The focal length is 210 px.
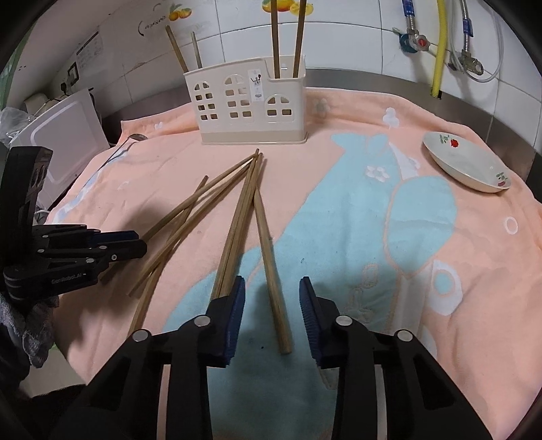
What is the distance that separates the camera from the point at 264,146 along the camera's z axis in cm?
31.2

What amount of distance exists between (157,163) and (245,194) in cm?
21.7

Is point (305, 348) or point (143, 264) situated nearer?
point (305, 348)

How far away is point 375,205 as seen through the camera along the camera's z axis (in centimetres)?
19.5

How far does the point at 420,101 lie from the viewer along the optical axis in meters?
0.275

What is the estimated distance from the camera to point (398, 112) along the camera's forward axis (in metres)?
0.305

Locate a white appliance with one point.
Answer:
(65,135)

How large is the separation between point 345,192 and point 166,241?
0.193 m

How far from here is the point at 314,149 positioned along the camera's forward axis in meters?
0.290

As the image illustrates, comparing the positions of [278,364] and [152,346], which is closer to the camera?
[152,346]

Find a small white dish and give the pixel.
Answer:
(466, 161)

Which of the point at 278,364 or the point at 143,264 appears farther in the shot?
the point at 143,264

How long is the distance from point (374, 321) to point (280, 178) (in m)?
0.184

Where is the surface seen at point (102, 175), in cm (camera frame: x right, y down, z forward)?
(-35.5, -11.5, 32.5)

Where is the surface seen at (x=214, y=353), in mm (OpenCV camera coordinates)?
(-20, 44, 63)

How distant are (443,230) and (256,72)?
302mm

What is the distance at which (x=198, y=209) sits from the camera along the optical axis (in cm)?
21.1

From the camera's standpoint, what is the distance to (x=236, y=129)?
12.19 inches

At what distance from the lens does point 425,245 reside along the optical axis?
0.490 ft
